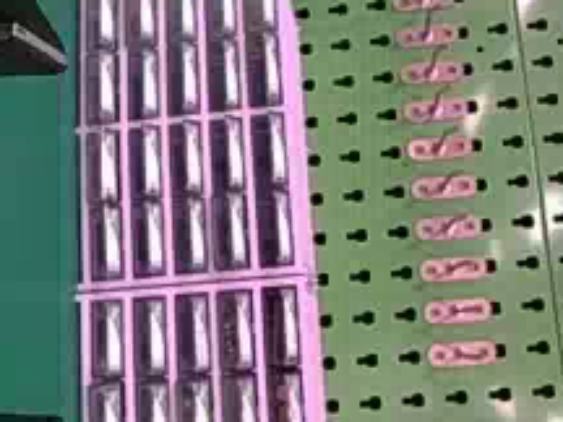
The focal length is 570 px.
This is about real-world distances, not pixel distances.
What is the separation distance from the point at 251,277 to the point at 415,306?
0.745 ft

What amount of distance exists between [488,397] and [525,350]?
0.069 metres

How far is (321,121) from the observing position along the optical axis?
71.4 cm

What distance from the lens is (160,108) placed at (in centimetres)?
58.0

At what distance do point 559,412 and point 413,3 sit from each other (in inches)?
20.89

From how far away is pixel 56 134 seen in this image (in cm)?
56.0

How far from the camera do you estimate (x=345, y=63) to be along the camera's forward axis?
72.4 centimetres

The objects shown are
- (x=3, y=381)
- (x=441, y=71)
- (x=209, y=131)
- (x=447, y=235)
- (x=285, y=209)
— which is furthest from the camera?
(x=441, y=71)

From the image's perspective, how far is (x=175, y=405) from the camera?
514mm

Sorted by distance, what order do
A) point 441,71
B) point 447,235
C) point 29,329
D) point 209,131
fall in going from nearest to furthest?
point 29,329, point 209,131, point 447,235, point 441,71

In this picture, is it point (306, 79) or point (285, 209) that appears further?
point (306, 79)

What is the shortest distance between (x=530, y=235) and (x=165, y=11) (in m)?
0.477

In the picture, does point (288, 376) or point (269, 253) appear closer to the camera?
point (288, 376)

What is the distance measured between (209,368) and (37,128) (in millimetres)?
268

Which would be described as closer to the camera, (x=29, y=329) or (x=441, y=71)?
(x=29, y=329)

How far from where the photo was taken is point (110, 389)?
0.522 m

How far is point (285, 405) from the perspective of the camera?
0.506 meters

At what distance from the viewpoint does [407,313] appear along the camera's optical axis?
0.669 meters

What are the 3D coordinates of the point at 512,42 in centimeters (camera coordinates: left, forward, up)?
(-28.9, 69.8, 21.0)

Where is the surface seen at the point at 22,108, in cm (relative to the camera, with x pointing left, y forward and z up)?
(22.3, 50.8, 8.8)

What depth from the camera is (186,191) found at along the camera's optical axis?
0.562 m

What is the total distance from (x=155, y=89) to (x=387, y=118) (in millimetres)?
297

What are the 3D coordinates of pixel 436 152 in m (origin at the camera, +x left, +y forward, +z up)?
(-0.191, 0.685, 0.071)
